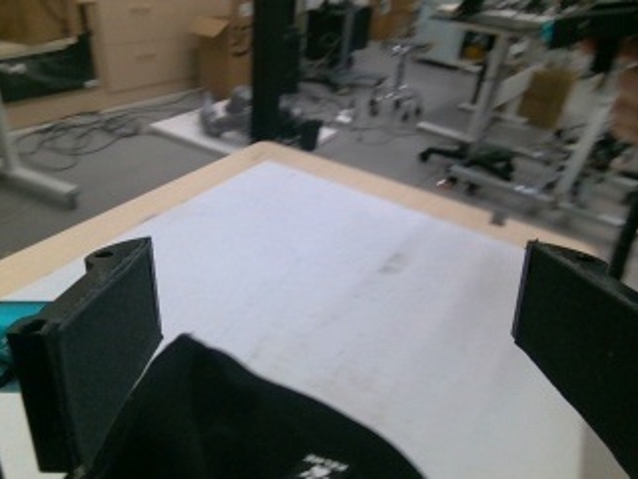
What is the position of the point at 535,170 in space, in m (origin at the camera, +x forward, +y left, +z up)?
(2.471, -1.198, 0.383)

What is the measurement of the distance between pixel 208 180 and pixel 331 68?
3.345 metres

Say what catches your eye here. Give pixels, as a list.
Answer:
- black hat (250, 424)

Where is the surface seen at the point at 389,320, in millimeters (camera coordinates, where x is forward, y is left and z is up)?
(444, -71, -82)

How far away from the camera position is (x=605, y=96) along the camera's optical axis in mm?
1922

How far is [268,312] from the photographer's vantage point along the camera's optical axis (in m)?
0.434

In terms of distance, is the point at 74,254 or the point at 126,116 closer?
the point at 74,254

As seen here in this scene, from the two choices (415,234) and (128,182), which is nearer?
(415,234)

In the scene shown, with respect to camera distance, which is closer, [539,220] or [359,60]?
[539,220]

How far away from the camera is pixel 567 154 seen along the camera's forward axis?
2667 millimetres

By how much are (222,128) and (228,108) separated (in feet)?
0.529

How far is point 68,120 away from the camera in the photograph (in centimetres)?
249.9

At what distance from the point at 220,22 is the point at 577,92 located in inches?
105.18

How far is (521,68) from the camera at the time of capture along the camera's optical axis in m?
3.186

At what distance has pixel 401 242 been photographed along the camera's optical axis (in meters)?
0.572

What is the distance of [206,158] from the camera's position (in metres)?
2.246

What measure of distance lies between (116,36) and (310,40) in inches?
66.55

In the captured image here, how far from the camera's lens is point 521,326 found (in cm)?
10.1
